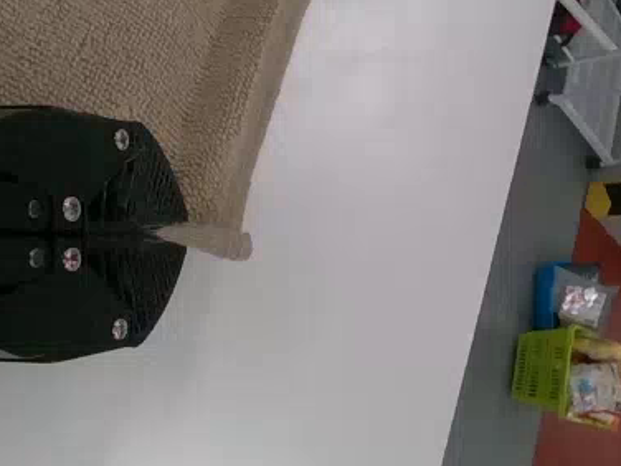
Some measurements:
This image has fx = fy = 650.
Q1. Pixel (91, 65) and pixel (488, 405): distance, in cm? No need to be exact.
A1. 173 centimetres.

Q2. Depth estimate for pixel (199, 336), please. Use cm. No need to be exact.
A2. 25 centimetres.

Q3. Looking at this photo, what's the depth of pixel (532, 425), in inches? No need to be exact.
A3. 76 inches.

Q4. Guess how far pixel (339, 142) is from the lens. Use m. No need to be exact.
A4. 0.30 metres.

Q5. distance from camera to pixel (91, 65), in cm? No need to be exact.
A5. 22 centimetres.

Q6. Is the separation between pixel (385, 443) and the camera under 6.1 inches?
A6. No.

